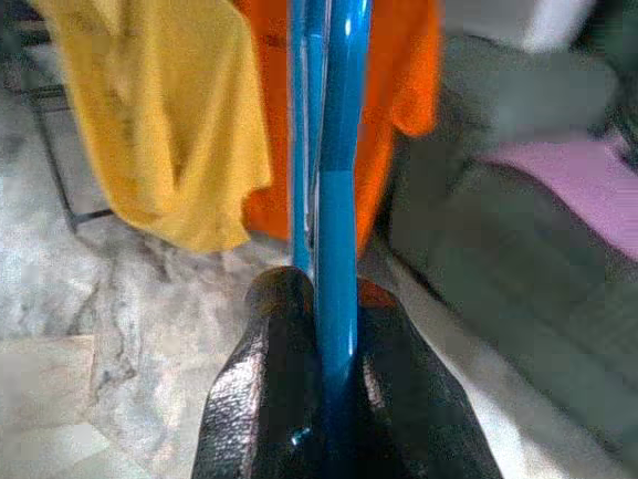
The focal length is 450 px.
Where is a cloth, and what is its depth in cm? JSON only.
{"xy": [161, 76], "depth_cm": 70.8}
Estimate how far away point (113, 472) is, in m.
0.745
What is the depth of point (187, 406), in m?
0.843
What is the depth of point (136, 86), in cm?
69.7
